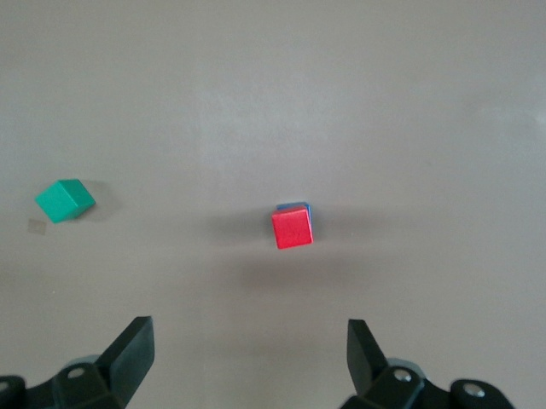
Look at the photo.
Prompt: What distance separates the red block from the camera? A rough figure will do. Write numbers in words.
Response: forty-four centimetres

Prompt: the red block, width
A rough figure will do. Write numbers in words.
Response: five centimetres

